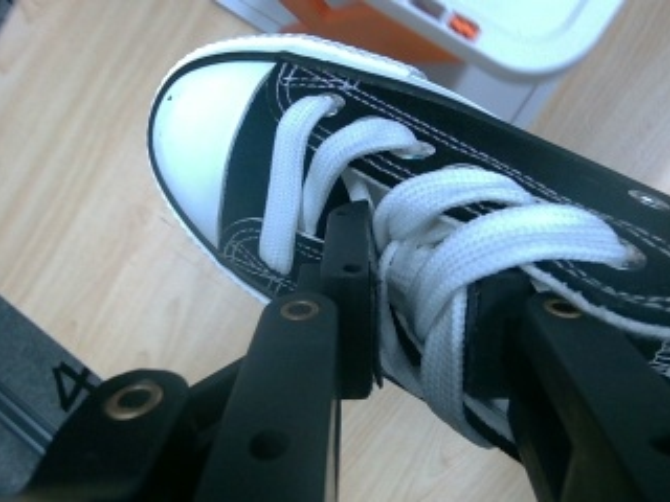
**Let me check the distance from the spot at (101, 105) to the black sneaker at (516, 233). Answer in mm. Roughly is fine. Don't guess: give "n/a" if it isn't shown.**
Around 373 millimeters

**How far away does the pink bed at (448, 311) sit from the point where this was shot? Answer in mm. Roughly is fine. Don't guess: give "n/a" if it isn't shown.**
n/a

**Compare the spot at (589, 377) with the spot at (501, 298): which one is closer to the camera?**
The spot at (589, 377)

